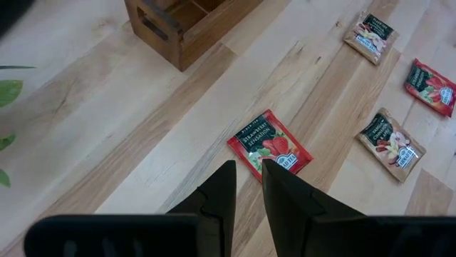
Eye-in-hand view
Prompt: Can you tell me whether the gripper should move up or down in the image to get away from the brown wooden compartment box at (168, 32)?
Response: down

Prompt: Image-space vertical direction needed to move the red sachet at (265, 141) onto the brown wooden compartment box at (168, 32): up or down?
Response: up

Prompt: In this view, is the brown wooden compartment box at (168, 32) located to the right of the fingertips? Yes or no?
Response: no

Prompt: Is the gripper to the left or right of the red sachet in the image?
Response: left

